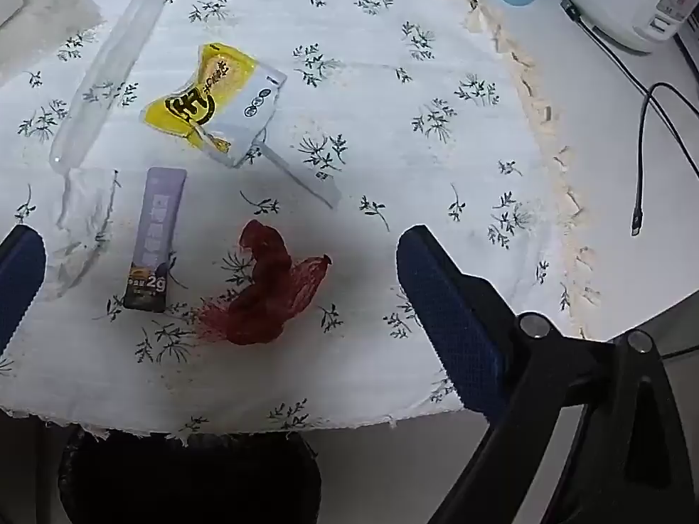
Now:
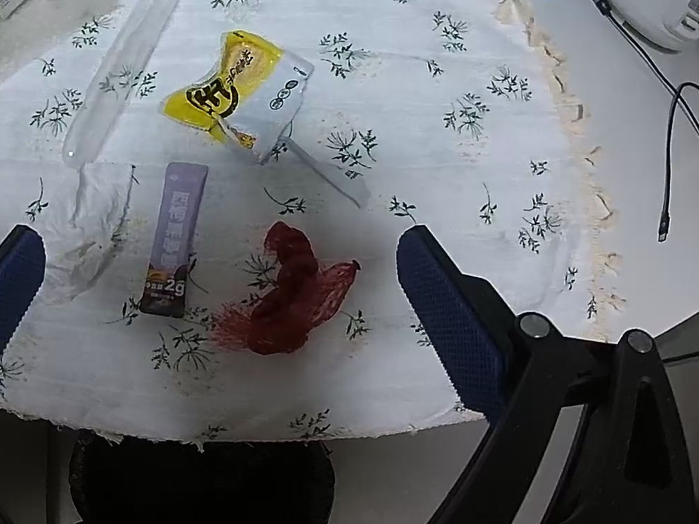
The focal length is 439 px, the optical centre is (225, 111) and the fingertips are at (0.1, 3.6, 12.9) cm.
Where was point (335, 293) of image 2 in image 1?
[308, 287]
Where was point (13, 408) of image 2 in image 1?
[3, 405]
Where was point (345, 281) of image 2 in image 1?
[317, 276]
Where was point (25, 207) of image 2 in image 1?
[14, 211]
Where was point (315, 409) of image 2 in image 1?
[293, 399]
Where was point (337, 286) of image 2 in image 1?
[309, 281]
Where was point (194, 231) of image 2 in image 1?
[173, 231]
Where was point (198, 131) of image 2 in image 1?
[177, 137]
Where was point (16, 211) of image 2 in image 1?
[5, 215]
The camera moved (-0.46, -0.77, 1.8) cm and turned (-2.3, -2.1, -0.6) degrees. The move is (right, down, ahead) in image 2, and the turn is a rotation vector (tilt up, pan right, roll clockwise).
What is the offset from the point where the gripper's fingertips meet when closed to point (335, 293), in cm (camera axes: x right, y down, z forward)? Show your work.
Same point in image 1: (308, 287)
Lens distortion: too large to triangulate
Estimated depth ≈ 22.2 cm
Right of the camera ≈ 6.1 cm
Down from the camera ≈ 10.1 cm
From the fingertips = (right, down, depth) - fingertips = (6.1, 10.1, 22.2) - (0.1, 3.6, 12.9) = (6.0, 6.5, 9.3) cm
Is that point where the fingertips would close? no
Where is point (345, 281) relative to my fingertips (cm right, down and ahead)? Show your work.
Same point in image 1: (317, 276)
Lens distortion: too large to triangulate
Estimated depth ≈ 22.5 cm
Right of the camera ≈ 6.7 cm
Down from the camera ≈ 9.5 cm
From the fingertips = (right, down, depth) - fingertips = (6.7, 9.5, 22.5) - (0.1, 3.6, 12.9) = (6.6, 5.9, 9.6) cm
Is that point where the fingertips would close? no
